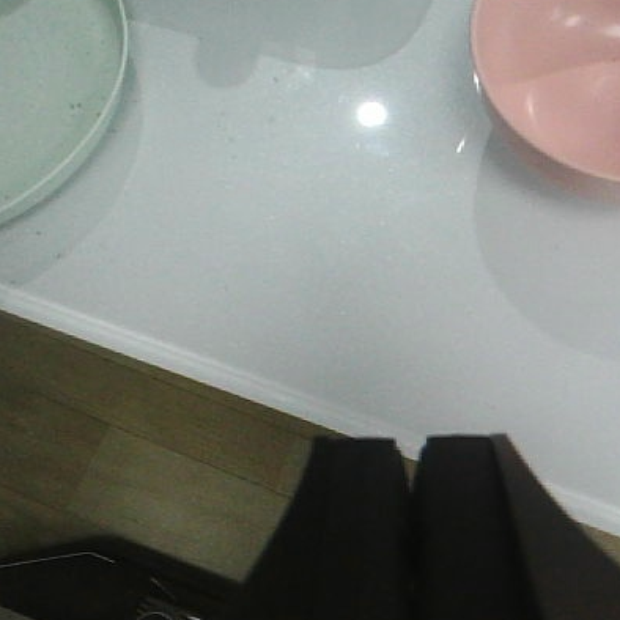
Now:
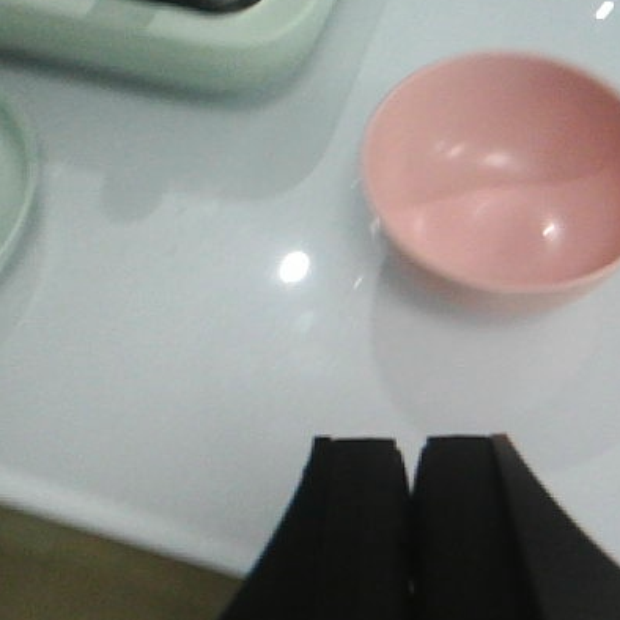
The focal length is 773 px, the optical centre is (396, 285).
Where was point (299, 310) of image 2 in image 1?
[399, 188]
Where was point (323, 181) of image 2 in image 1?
[425, 48]
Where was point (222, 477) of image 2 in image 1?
[323, 352]
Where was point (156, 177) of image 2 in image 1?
[252, 38]
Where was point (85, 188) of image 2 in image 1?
[181, 48]
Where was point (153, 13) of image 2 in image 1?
out of view
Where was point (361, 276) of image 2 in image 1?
[464, 153]
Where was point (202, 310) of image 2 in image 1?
[301, 184]
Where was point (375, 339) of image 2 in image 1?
[476, 221]
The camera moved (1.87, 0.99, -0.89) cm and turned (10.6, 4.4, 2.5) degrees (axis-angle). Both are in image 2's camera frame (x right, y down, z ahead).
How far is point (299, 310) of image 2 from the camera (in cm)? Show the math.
Match in image 1: (399, 188)
Lens distortion: small
Without the rotation = (399, 188) rotated by (-10.6, -4.4, -2.5) degrees = (338, 333)
Parallax in x = 338 - 299 = 39 px
Pixels from centre = 338 - 396 = -58 px
Depth = (focal length * move right - pixels from centre * move ahead) / parallax = (773 * 1.87 - (-58) * (-0.89)) / 39 = (1445.51 - 51.62) / 39 = 1393.89 / 39 = 35.7 cm
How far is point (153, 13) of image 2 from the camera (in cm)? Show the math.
Match in image 1: out of view, so can't triangulate
Estimated depth: about 37.6 cm
